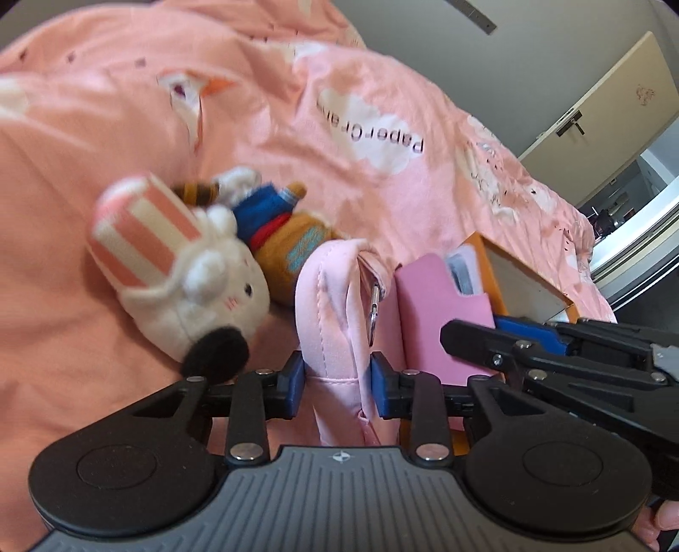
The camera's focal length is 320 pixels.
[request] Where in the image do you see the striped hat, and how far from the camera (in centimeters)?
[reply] (147,235), 12.0 cm
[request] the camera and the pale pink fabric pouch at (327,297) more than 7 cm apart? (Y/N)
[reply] Y
